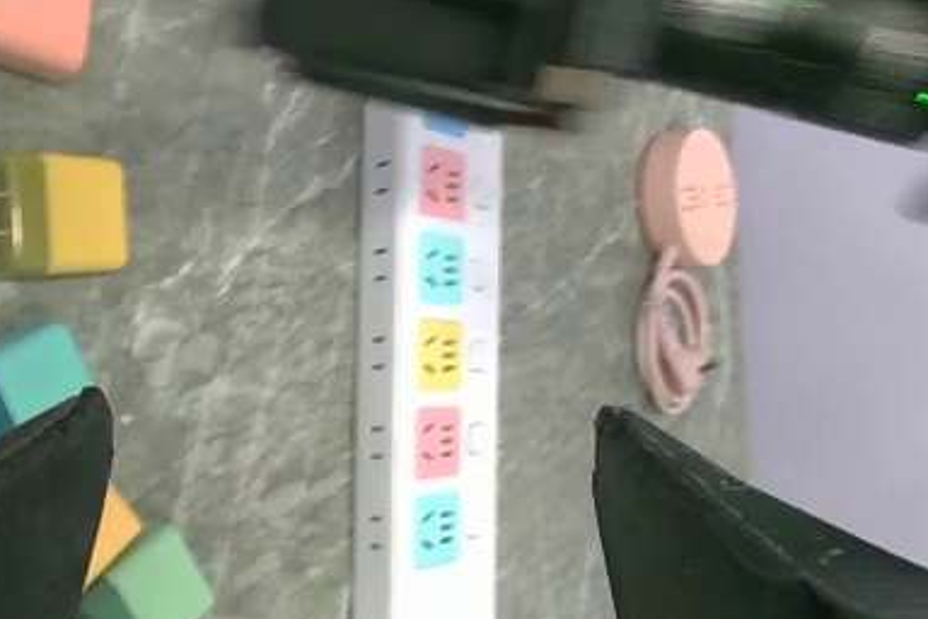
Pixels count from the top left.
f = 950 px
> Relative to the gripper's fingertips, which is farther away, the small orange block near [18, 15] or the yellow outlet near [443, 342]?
yellow outlet
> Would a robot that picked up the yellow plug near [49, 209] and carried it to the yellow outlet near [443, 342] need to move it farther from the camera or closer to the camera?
farther
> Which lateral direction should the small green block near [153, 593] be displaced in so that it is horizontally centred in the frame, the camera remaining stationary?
right
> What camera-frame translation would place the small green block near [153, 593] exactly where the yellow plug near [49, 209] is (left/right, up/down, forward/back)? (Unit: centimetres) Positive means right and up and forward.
-2.8, 13.7, -2.8
